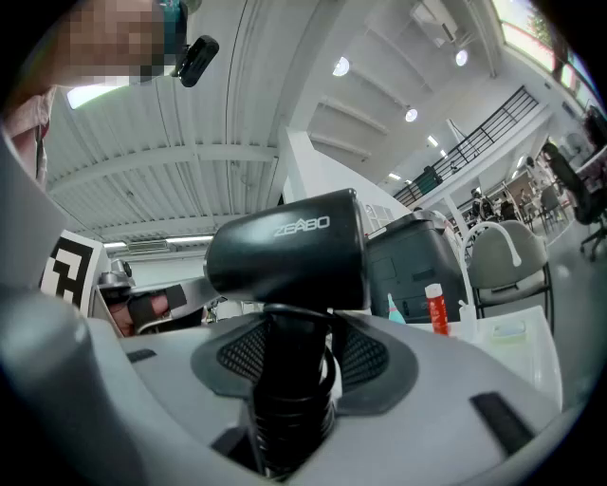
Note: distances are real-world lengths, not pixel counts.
The estimated distance from the spot at (245, 183) to the spot at (307, 255) is 241 centimeters.
Depth comparison of the spot at (250, 185) and the spot at (181, 156): the farther is the spot at (250, 185).
Between the spot at (202, 196) and the spot at (196, 179), the one that comes first in depth is the spot at (196, 179).
